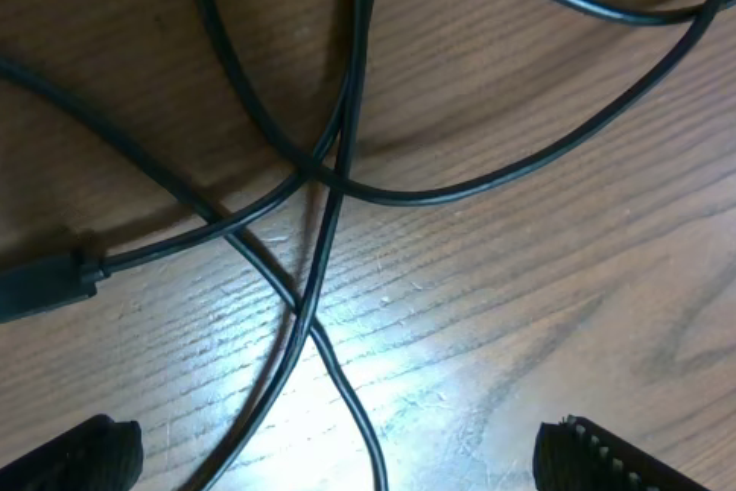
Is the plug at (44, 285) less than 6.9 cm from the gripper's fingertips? No.
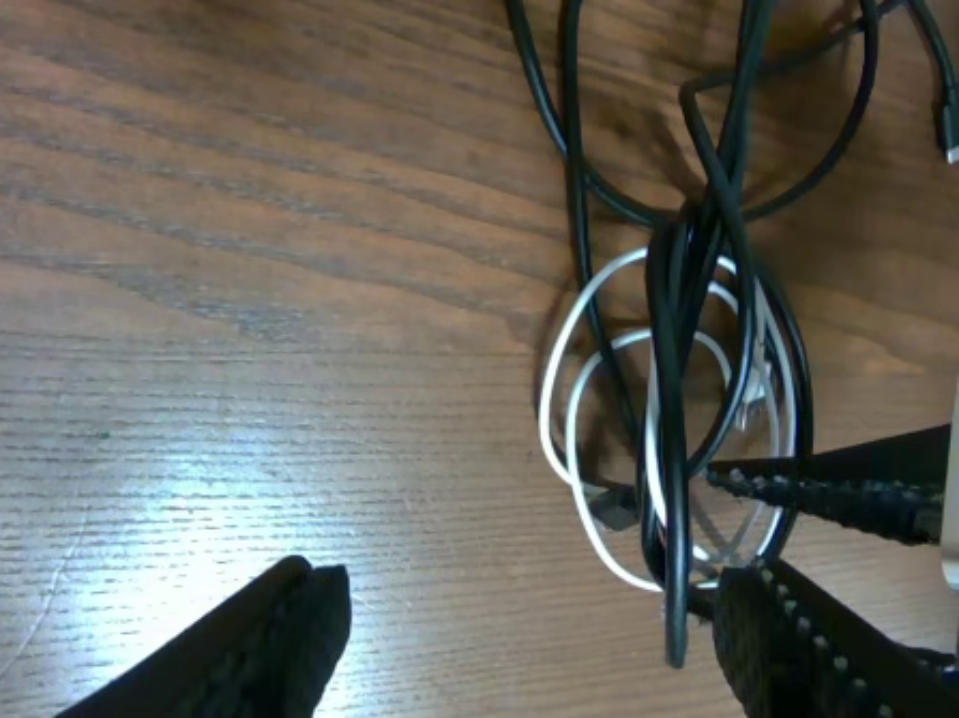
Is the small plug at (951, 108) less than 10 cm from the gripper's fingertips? No.
